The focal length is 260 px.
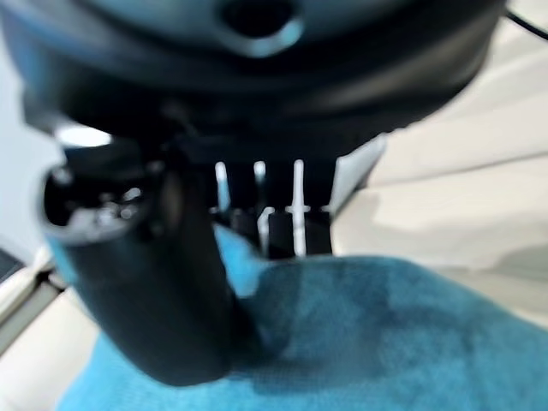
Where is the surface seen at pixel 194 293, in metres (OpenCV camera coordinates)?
(-0.022, 0.022, 0.073)

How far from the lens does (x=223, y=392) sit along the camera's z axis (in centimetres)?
9.6

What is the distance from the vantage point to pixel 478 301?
0.385 ft

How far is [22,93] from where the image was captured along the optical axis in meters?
0.051

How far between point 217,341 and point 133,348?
0.025m

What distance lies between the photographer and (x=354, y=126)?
0.060 meters

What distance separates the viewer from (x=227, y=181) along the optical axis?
12.1cm

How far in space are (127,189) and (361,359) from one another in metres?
0.104

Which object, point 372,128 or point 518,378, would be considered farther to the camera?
point 518,378

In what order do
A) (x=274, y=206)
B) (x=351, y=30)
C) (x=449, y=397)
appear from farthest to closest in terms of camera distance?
(x=274, y=206) > (x=449, y=397) > (x=351, y=30)

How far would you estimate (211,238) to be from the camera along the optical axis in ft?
0.250

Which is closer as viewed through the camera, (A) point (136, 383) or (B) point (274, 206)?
(A) point (136, 383)

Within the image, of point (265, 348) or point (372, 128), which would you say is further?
point (265, 348)

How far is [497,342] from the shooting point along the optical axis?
10.5 cm

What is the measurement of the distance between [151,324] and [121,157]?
4.5 cm

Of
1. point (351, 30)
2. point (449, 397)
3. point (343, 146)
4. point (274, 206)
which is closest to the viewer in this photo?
point (351, 30)

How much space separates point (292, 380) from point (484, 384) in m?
0.071

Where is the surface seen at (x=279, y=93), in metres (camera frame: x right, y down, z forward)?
(0.001, -0.023, 0.049)

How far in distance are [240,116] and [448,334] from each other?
119 millimetres

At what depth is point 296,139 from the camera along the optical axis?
0.207 feet

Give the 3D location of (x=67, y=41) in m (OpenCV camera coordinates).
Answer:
(-0.032, -0.027, 0.039)

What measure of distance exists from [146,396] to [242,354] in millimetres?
39

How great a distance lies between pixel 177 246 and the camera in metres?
0.065
